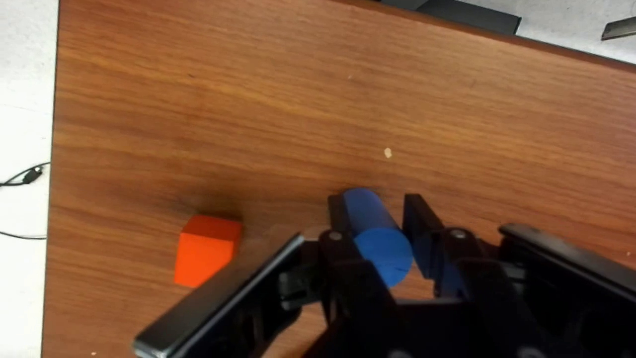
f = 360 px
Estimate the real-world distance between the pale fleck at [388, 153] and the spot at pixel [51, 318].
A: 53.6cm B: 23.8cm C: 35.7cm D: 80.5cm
B

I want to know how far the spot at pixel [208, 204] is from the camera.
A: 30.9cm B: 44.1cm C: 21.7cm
C

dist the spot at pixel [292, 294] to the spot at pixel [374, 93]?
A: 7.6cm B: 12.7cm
B

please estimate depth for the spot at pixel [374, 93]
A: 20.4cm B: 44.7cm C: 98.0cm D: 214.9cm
A

